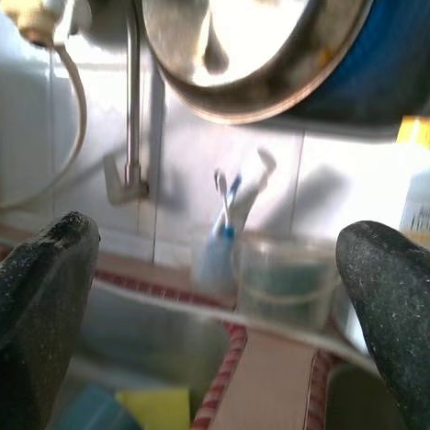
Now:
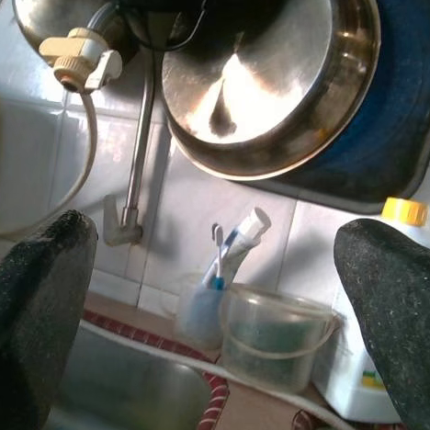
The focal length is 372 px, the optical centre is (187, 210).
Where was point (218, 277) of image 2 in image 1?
[227, 226]
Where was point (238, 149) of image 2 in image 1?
[233, 89]
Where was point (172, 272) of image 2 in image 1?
[183, 224]
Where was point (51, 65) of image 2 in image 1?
[15, 23]
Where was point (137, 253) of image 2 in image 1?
[146, 208]
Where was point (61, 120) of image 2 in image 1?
[49, 80]
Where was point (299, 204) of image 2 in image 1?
[306, 138]
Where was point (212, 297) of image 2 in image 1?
[223, 246]
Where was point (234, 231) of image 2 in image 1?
[238, 177]
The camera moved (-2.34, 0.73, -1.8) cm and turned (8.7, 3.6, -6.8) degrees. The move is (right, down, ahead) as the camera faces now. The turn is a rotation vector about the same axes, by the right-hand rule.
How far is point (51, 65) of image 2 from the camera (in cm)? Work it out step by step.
In image 1: (15, 23)
Lens distortion: small
Without the rotation = (15, 23) rotated by (-8.7, -3.6, 6.8) degrees = (18, 66)
Parallax in x = 18 - 51 = -33 px
Pixels from centre = 18 - 187 = -169 px
Depth = (focal length · move right - pixels from centre · move ahead) / parallax = (372 · (-2.34) - (-169) · (-1.8)) / (-33) = (-870.48 - 304.2) / (-33) = -1174.68 / (-33) = 35.6 cm
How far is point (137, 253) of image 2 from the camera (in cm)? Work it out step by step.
In image 1: (146, 208)
Lens distortion: small
Without the rotation = (146, 208) rotated by (-8.7, -3.6, 6.8) degrees = (119, 259)
Parallax in x = 119 - 137 = -18 px
Pixels from centre = 119 - 187 = -68 px
Depth = (focal length · move right - pixels from centre · move ahead) / parallax = (372 · (-2.34) - (-68) · (-1.8)) / (-18) = (-870.48 - 122.4) / (-18) = -992.88 / (-18) = 55.2 cm
